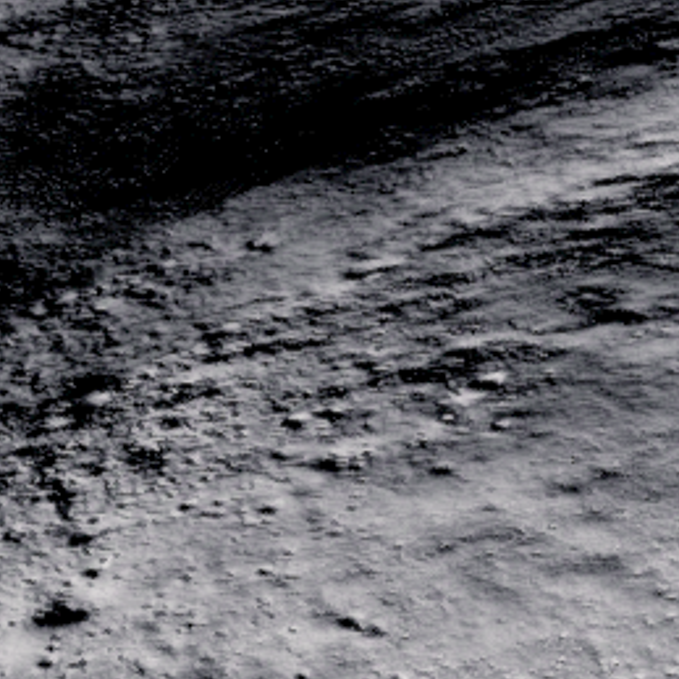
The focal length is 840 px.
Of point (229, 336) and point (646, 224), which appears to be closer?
point (646, 224)

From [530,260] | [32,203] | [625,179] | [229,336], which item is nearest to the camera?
[530,260]

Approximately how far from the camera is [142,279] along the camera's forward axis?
37354mm

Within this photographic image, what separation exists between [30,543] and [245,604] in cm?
776

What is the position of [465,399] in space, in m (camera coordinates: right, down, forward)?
(2.61, 1.26, 17.12)

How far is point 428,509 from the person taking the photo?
13732mm

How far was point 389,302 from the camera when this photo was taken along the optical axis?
2439 centimetres

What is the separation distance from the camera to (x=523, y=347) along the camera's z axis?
1834cm

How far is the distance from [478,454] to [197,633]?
5.65 meters

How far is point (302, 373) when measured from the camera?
2219 cm

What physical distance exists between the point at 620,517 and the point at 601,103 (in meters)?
25.2

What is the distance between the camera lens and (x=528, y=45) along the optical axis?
4307 centimetres

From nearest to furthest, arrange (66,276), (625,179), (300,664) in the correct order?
(300,664), (625,179), (66,276)

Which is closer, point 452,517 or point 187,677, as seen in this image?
point 187,677

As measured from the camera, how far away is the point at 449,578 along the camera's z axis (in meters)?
11.7

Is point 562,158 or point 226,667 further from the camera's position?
point 562,158

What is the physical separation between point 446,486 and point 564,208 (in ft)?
45.4

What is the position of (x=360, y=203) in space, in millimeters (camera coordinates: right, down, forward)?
(1089, -4952, 34663)

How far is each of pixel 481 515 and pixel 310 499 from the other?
392 cm

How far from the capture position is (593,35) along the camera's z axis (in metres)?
40.8

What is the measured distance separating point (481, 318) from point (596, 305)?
3.04 m

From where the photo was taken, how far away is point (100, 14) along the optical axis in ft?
263

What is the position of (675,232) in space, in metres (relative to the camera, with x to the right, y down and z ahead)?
(8.42, -2.65, 20.87)
